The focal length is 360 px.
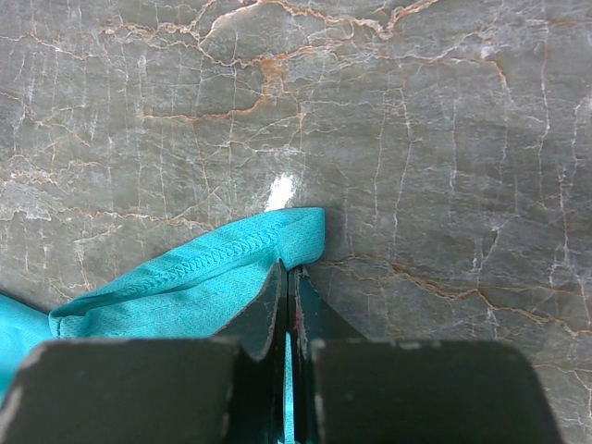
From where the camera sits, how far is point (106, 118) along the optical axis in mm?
178

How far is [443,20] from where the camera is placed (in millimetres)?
123

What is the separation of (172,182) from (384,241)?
3.93 inches

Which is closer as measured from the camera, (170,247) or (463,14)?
(463,14)

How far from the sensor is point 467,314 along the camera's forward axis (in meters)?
0.133

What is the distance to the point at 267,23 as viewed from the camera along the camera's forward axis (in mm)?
144

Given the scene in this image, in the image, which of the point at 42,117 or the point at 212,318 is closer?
the point at 212,318

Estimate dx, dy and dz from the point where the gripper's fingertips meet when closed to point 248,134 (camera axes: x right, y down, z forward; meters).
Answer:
(-0.018, -0.058, 0.004)

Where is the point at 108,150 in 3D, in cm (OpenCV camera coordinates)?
(-9.3, -3.6, 18.0)

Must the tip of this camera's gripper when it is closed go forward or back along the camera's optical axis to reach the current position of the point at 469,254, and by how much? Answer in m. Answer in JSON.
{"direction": "back", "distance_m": 0.019}

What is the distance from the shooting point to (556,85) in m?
0.115

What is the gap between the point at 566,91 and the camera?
0.114 metres

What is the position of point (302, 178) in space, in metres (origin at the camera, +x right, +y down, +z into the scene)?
(0.003, -0.018, 0.148)

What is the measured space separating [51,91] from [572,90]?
23.0cm

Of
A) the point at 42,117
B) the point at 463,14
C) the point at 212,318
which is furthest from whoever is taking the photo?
the point at 42,117

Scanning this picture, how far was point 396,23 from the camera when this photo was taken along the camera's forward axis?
0.128m

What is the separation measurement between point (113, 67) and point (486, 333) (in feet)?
0.654

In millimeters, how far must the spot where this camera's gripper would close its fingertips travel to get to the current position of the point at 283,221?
21

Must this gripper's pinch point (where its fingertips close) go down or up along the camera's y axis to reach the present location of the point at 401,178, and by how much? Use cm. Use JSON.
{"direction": "up", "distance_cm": 3.7}

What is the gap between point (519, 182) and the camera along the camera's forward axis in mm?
122

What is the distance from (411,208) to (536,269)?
47 millimetres

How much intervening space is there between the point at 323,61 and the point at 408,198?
6.2 cm

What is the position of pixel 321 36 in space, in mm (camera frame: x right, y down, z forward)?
(10, -71, 138)

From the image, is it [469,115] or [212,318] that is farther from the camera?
[212,318]

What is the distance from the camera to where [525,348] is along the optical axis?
128 millimetres

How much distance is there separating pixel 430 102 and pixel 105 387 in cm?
13.0

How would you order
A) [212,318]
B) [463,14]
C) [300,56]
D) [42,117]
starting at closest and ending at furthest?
[463,14] < [300,56] < [212,318] < [42,117]
